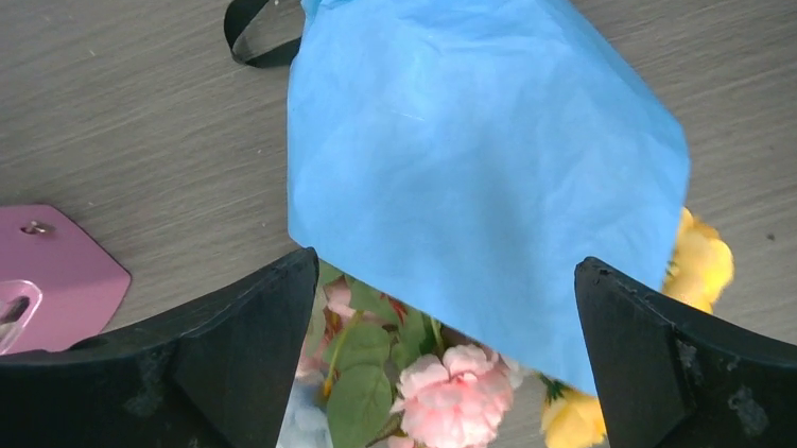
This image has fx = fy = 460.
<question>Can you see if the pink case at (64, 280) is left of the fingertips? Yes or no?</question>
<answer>yes</answer>
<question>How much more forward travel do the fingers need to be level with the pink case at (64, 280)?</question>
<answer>~3.4 inches</answer>
